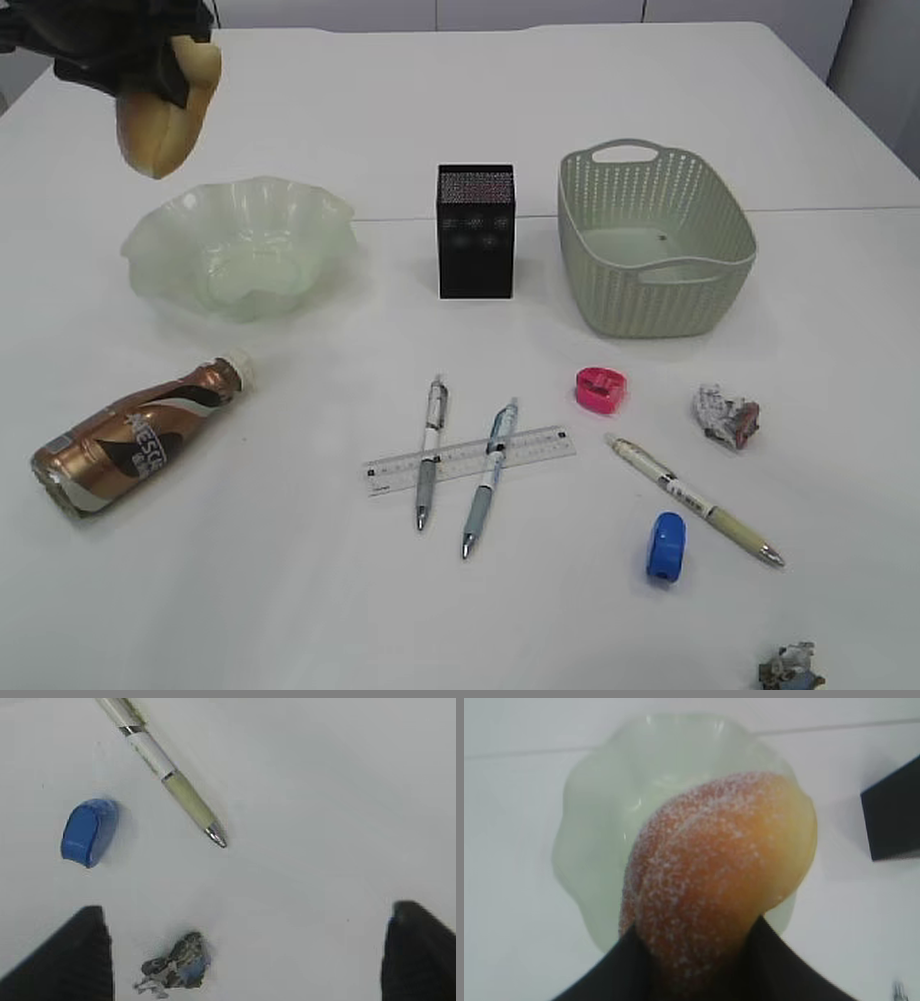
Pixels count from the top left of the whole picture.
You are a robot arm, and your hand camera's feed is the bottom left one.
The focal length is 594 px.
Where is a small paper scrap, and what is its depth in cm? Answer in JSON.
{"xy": [177, 966], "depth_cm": 34.2}
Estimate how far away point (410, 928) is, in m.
0.103
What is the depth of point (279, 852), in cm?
36.0
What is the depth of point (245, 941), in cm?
36.3
